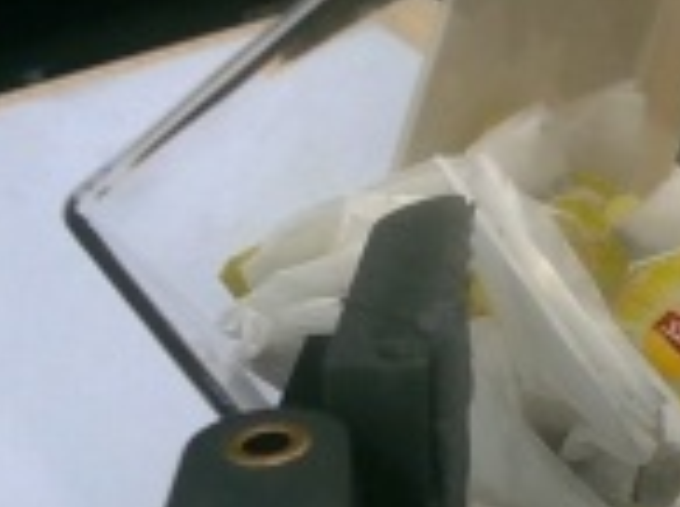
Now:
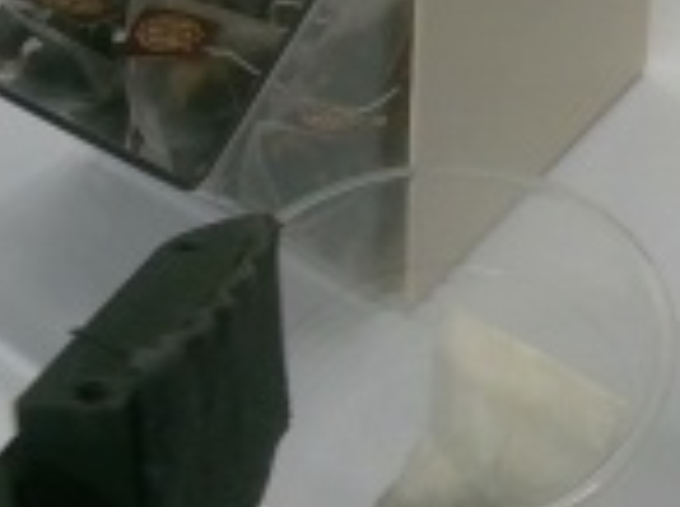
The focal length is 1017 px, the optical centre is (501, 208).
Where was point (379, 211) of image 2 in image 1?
out of view
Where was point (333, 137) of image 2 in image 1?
out of view
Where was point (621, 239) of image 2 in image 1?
out of view
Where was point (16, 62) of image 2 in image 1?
out of view
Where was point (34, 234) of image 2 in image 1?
out of view
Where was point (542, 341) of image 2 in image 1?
out of view
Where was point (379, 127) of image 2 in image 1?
out of view
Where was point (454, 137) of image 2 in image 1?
out of view
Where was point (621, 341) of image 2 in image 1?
out of view
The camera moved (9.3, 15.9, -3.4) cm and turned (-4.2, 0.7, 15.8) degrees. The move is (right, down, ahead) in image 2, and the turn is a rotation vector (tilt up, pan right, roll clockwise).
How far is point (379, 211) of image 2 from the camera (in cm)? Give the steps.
In image 1: out of view, so can't triangulate
Depth by eye ~ 16.7 cm
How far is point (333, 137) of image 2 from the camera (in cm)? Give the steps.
In image 1: out of view, so can't triangulate
Depth by eye ~ 22.6 cm
